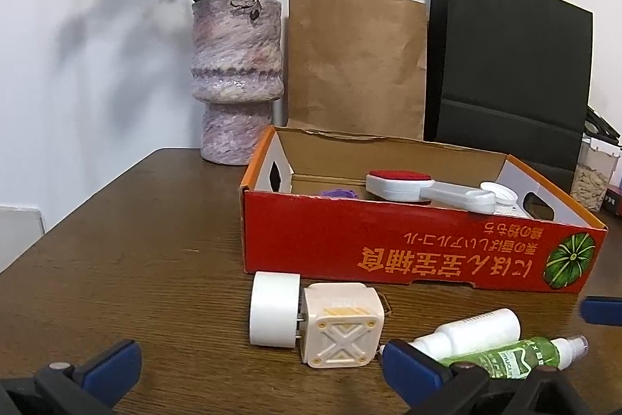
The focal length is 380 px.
The width of the white round plug is 2.6cm.
Based on the photo, the length of the white round plug is estimated at 4.3cm.
The white round plug at x=272, y=309 and the desk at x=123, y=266 are 16.3cm apart.
Going straight from the red cardboard box at x=417, y=251 to the red-topped brush at x=397, y=182 covers 10.3cm.
In camera coordinates, the desk has a depth of 30.6cm.
Between the red-topped brush and the cream cube adapter, the one more in the foreground is the cream cube adapter.
